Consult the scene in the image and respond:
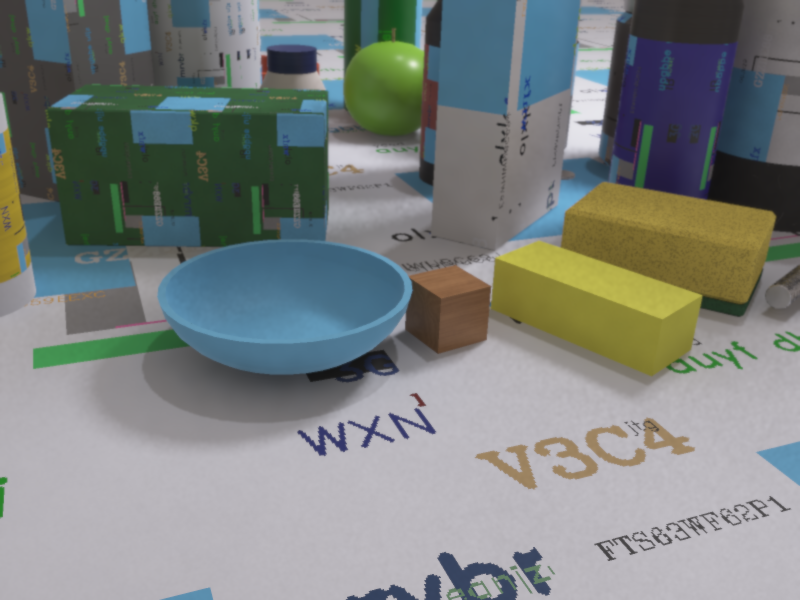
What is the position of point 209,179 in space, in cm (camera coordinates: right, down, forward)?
(-9.7, -6.1, 41.7)

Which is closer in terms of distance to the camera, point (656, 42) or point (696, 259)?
point (696, 259)

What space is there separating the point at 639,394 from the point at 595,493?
6.7 centimetres

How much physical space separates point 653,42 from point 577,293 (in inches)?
6.89

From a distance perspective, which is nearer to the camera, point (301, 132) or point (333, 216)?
point (301, 132)

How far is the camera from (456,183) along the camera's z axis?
43.7cm

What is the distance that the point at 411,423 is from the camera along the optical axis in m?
0.289

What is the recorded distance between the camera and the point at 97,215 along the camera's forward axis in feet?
1.386

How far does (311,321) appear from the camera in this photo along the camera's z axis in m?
0.350

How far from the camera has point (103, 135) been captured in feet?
1.329

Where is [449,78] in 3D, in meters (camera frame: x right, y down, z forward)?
(0.025, -0.113, 0.418)

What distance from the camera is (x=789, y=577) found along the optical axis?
0.743ft

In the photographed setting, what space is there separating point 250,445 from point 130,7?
315 millimetres

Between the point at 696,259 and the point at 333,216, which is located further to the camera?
the point at 333,216

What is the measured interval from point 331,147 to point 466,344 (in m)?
0.322

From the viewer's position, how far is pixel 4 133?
1.111 feet

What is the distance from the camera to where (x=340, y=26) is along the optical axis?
1.285 meters
